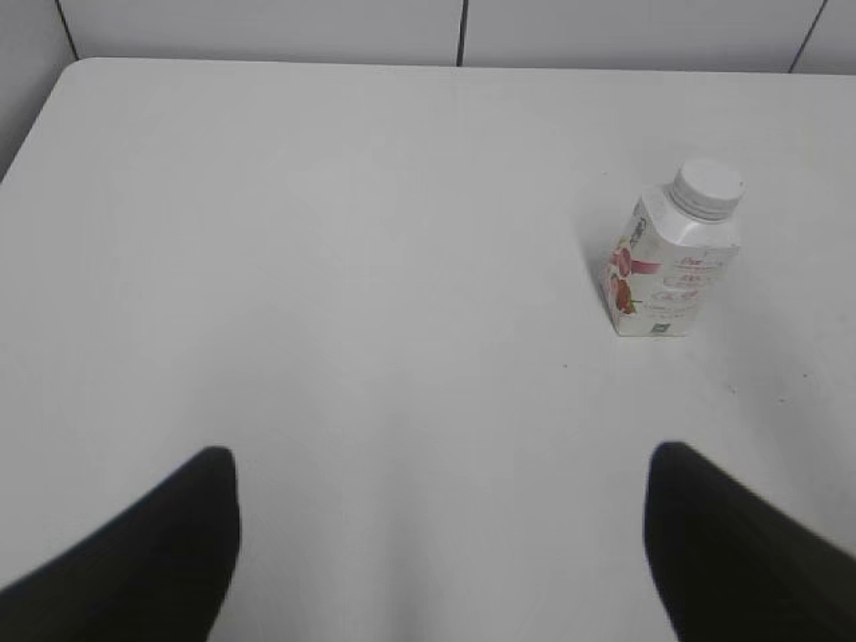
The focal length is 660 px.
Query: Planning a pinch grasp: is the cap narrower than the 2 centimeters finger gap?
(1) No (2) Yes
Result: 1
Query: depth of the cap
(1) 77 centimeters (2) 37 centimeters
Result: 2
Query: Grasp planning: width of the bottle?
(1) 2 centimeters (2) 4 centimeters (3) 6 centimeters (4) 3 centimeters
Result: 3
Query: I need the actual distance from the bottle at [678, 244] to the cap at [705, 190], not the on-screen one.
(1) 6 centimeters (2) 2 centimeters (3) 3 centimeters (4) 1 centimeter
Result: 3
